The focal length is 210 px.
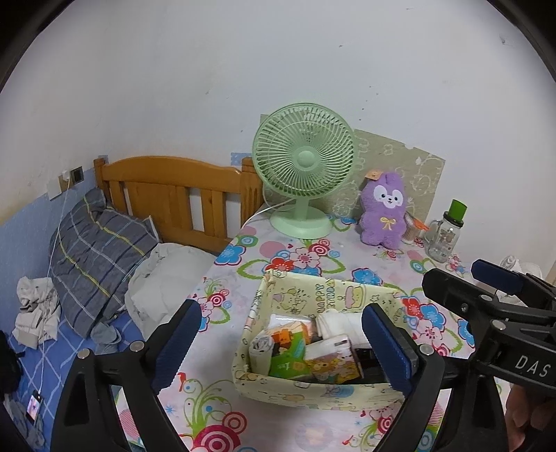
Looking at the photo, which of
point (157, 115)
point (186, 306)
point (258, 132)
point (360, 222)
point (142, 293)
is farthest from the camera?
point (157, 115)

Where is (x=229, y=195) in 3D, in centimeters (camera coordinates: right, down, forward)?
(-17.8, -16.8, 72.6)

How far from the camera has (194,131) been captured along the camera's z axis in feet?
2.075

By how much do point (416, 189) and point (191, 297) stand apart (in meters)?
0.680

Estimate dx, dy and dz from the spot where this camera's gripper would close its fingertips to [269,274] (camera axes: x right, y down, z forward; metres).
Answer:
(-0.014, 0.007, 0.152)

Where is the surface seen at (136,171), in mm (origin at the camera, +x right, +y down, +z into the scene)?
(-625, -309, 740)

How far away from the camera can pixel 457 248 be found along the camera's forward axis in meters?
0.608

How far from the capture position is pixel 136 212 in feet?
2.832

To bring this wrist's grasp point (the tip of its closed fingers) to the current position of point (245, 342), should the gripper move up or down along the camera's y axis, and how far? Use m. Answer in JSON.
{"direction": "down", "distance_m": 0.066}

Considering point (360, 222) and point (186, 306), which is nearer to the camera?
point (186, 306)

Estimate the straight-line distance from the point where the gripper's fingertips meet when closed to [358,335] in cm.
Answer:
16.1

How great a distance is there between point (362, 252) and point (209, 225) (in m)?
0.568

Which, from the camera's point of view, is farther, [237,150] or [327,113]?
[237,150]

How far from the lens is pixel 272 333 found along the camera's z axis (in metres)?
0.250

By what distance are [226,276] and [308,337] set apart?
0.723 feet

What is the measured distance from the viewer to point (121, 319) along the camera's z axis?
564mm

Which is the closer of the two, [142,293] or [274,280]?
[274,280]

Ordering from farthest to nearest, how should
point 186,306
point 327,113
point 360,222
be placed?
point 360,222 > point 327,113 > point 186,306

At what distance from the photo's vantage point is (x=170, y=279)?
0.474 metres

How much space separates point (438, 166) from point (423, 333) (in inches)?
19.84

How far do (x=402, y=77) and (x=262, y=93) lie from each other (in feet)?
1.382

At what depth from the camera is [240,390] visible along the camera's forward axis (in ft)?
0.588

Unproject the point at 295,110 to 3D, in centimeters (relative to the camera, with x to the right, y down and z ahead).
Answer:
(2.9, -25.2, 35.1)

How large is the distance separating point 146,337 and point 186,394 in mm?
401

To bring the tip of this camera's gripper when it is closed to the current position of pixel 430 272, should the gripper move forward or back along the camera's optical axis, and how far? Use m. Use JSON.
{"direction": "back", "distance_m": 0.025}

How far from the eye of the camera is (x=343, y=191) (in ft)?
2.093

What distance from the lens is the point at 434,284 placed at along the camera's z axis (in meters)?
0.101
